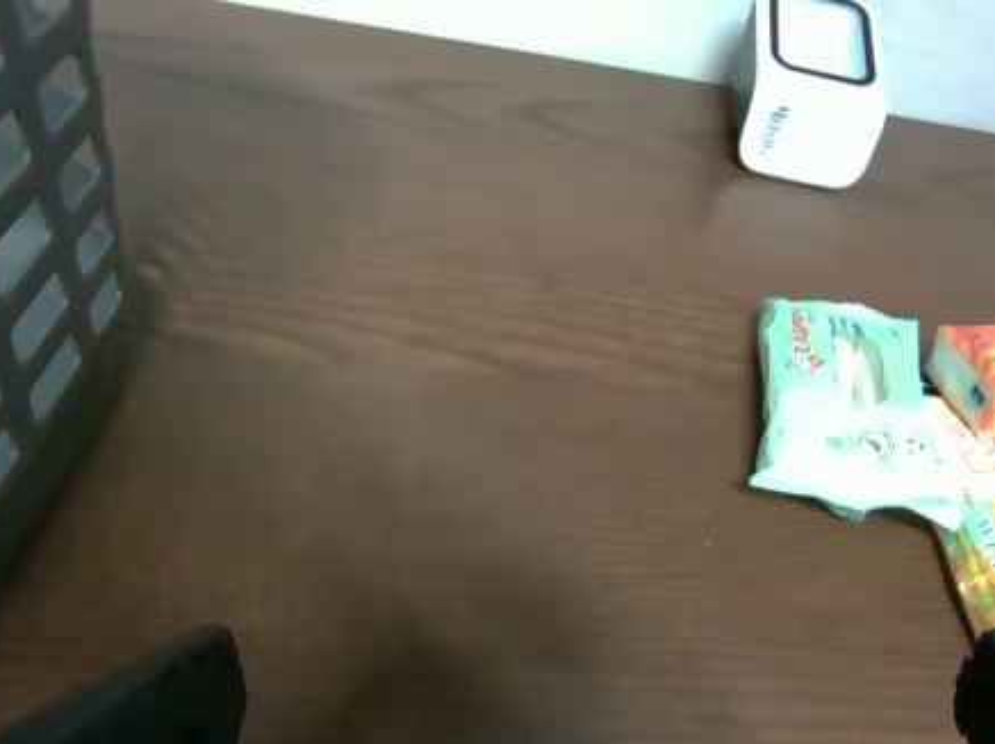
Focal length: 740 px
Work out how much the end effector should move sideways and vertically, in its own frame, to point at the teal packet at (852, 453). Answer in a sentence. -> The sideways and vertical offset from the gripper's axis to the teal packet at (852, 453) is 0.102 m right and 0.071 m down.
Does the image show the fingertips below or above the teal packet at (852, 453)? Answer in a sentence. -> In the image, the fingertips are below the teal packet at (852, 453).
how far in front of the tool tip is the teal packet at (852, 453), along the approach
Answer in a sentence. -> The gripper's remaining advance to be level with the teal packet at (852, 453) is 0.185 m.
